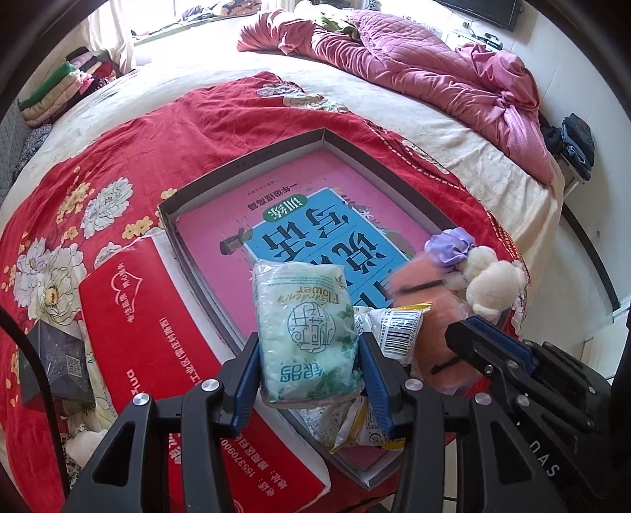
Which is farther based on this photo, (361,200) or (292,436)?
(361,200)

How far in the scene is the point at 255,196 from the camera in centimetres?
24.1

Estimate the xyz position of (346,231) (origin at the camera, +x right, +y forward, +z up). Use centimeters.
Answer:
(3.2, 23.1, 4.4)

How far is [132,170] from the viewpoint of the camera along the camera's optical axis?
0.891 ft

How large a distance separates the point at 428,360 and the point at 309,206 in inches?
7.09

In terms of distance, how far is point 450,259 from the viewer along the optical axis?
0.597 ft

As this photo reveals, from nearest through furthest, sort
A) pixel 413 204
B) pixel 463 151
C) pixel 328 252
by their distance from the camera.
pixel 328 252, pixel 413 204, pixel 463 151

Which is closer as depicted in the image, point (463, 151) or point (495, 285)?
point (495, 285)

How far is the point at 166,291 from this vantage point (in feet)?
0.365

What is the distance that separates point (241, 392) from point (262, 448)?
0.036 metres

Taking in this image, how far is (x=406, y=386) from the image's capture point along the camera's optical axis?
0.244 feet

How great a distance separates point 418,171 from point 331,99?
0.269m

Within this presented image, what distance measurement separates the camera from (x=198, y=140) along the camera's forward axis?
0.967 ft

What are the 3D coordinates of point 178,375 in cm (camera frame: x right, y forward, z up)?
(-6.2, 9.2, -4.6)

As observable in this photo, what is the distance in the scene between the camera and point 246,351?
9.7 centimetres

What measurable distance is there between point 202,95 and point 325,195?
40.7 cm

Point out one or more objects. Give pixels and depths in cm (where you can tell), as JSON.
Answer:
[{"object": "pale green tissue pack", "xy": [306, 332], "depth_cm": 10.4}, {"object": "shallow grey box", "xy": [252, 158], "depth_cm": 24.1}, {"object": "red floral cloth", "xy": [99, 178]}, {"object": "red tissue box", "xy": [158, 336], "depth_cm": 9.9}]

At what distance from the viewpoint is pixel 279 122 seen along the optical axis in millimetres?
306
